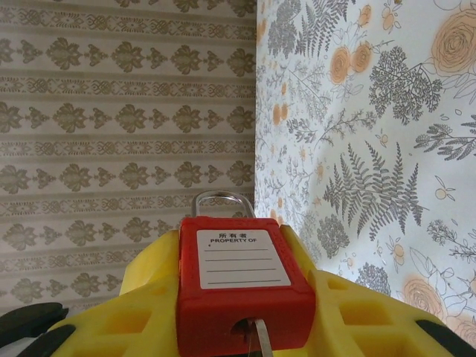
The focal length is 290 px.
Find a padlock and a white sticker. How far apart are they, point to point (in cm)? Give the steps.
Padlock: pixel (242, 277), depth ~ 8.4 cm
White sticker: pixel (236, 258), depth ~ 9.1 cm
Offset in the image plane ~ 0.4 cm
Depth offset = 9.1 - 8.4 = 0.7 cm
Straight-line distance = sqrt(offset in the image plane**2 + depth offset**2) = sqrt(0.4**2 + 0.7**2) = 0.8 cm
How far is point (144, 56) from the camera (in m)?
0.682
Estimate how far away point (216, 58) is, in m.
0.717
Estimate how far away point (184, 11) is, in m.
0.681
